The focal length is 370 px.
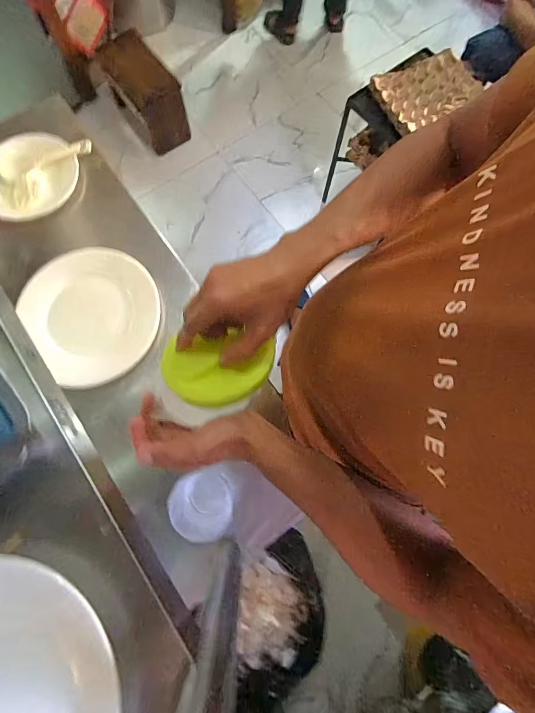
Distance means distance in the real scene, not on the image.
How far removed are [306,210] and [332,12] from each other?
1414mm

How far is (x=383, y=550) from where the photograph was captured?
36.0cm

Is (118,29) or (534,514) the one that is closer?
(534,514)

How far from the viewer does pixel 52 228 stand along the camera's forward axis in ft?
2.317

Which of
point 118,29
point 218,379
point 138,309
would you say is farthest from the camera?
point 118,29

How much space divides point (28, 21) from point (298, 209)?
1.411 meters

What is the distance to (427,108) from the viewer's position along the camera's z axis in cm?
108.9

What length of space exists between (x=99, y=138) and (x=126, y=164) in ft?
0.534

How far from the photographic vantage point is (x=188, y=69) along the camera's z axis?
180.5 centimetres

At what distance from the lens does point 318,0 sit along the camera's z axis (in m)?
1.941

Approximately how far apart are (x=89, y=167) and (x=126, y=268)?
0.266 metres

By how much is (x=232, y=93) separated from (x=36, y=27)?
0.928m

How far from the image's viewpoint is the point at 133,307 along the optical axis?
0.667m

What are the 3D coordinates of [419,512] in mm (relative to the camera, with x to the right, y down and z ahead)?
(145, 147, 378)

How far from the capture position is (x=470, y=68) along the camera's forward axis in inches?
44.51

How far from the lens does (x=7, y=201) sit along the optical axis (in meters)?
0.678

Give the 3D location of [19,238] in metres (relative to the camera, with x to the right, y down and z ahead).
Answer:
(-0.478, -0.228, 0.667)

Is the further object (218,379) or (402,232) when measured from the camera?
(218,379)

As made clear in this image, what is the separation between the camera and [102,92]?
166.4cm

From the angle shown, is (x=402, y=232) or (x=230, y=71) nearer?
(x=402, y=232)

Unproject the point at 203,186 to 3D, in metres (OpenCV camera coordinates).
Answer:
(-0.308, -0.818, 1.670)

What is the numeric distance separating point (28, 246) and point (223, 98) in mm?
1653

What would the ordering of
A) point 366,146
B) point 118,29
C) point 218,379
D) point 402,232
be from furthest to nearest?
point 118,29 → point 366,146 → point 218,379 → point 402,232
